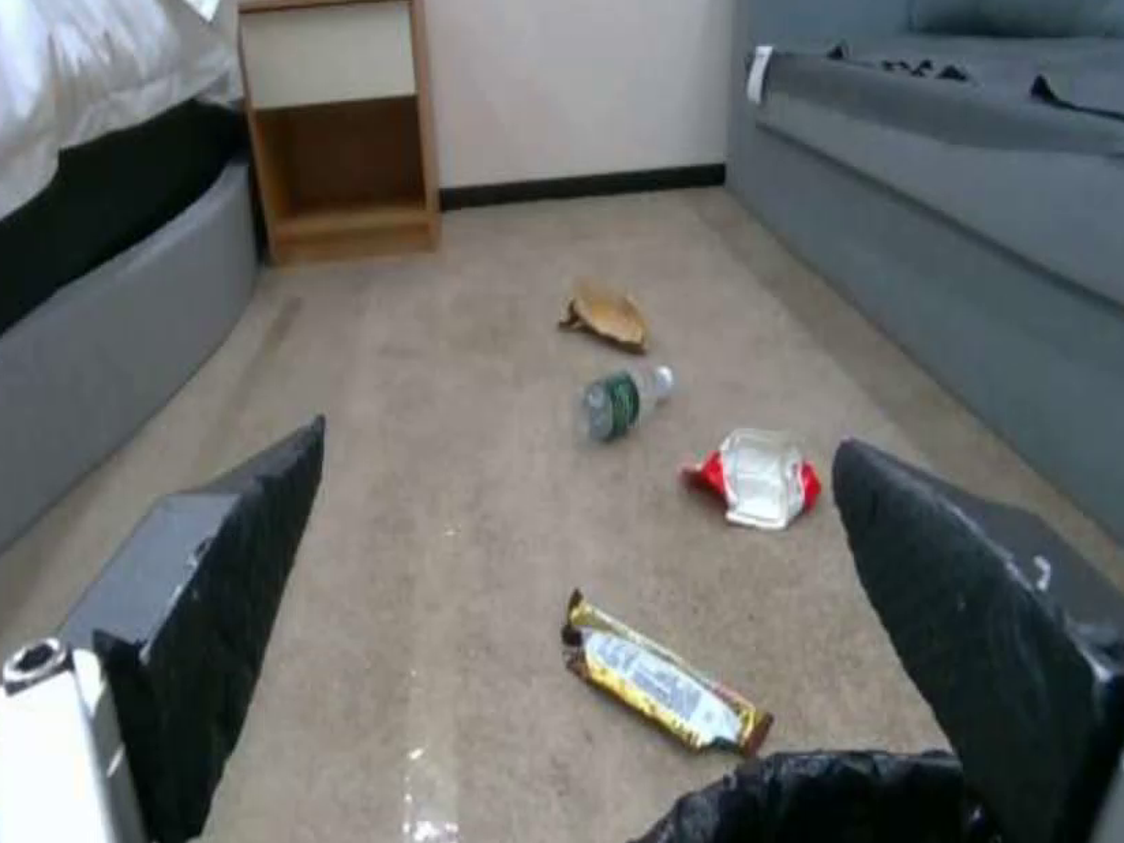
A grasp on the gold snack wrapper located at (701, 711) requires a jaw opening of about 5.6 cm.
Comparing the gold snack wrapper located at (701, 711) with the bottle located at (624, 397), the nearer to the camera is the gold snack wrapper.
